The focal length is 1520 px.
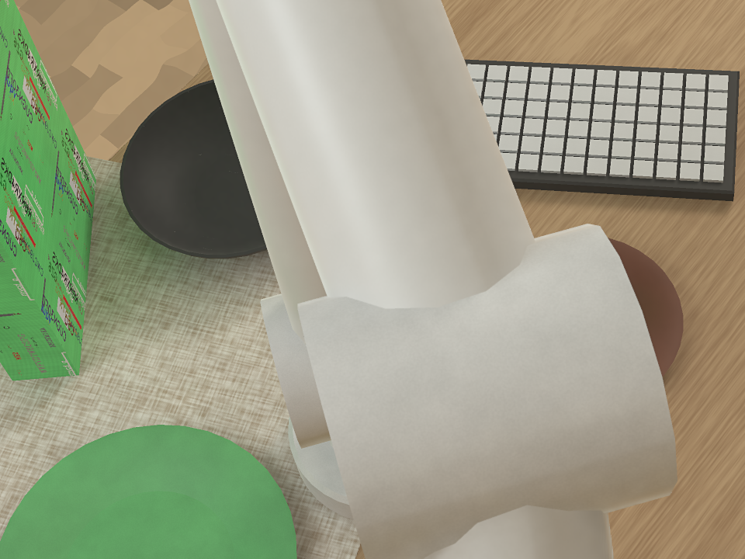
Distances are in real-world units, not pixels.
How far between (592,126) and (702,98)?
9.7 centimetres

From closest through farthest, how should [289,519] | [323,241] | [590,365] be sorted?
[590,365] < [323,241] < [289,519]

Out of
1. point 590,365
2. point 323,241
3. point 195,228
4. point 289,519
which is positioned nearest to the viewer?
point 590,365

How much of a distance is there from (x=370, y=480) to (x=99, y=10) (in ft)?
6.205

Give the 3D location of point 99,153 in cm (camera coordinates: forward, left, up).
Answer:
(215.4, 38.8, 17.9)

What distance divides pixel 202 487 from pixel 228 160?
1.030 ft

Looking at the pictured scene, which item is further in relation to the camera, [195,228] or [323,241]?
[195,228]

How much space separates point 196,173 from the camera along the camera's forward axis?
4.347 ft

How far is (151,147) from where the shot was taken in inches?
51.84

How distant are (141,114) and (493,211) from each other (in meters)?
1.689

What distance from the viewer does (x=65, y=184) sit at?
1.243 meters

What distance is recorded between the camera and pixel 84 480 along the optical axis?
45.93 inches

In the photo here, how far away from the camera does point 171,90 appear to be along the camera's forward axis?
7.220ft

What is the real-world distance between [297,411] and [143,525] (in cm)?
21.6

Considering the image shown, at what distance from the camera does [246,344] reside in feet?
4.035

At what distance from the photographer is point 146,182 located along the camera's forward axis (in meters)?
1.303

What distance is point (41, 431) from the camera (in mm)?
1210

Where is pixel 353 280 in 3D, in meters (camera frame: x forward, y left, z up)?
(0.553, 0.007, 0.000)

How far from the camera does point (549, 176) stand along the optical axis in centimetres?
126.6

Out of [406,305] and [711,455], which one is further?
[711,455]

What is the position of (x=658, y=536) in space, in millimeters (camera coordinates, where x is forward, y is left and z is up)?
(1101, -208, -186)

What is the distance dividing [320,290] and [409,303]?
399 millimetres
